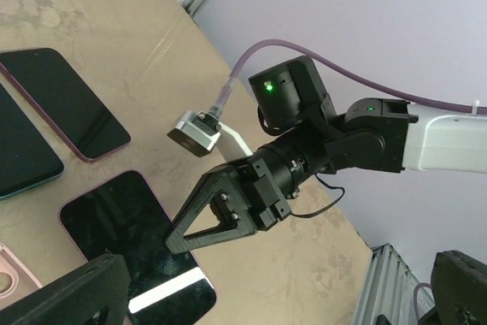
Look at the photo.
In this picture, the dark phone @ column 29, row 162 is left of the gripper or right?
From the hand's current position, the dark phone @ column 29, row 162 is to the left.
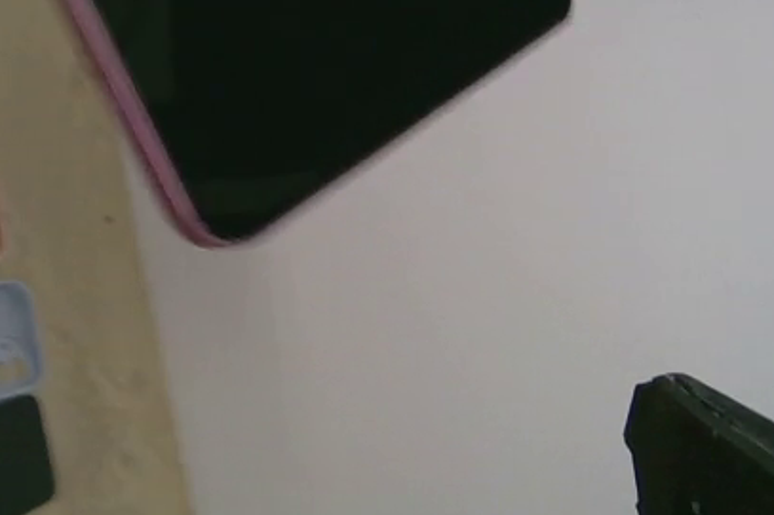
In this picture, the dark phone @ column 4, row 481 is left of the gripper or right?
From the hand's current position, the dark phone @ column 4, row 481 is to the left.
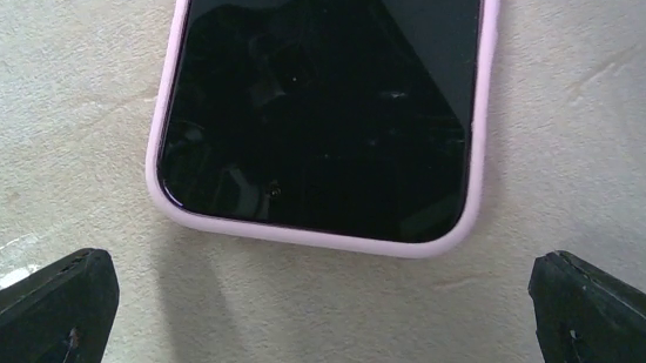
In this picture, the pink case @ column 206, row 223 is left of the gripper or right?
From the hand's current position, the pink case @ column 206, row 223 is to the left.
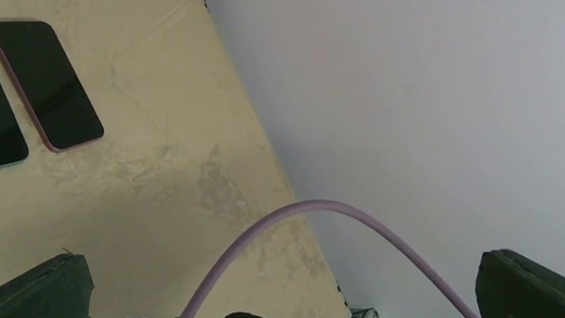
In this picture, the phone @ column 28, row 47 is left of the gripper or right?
From the hand's current position, the phone @ column 28, row 47 is to the left.
